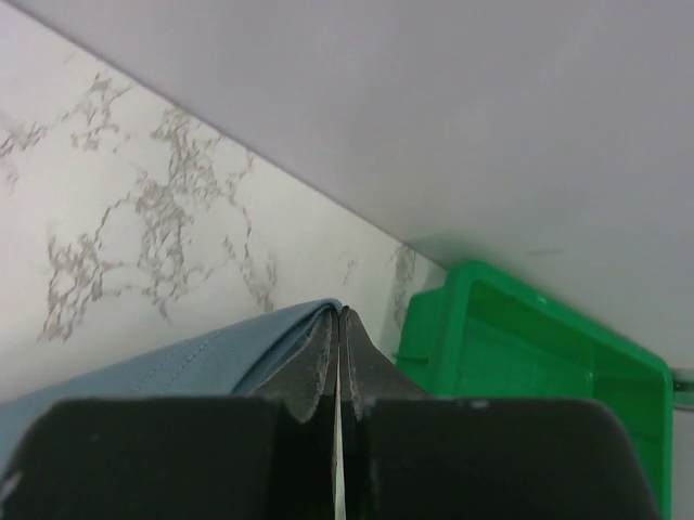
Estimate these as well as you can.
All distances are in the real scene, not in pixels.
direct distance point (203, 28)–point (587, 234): 0.213 metres
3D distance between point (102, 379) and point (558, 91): 0.227 metres
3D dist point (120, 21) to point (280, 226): 0.128 metres
